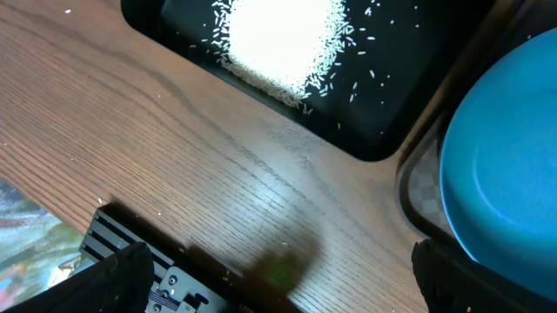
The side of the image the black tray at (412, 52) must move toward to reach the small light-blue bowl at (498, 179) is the right.
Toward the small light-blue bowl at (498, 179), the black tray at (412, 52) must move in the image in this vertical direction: down.
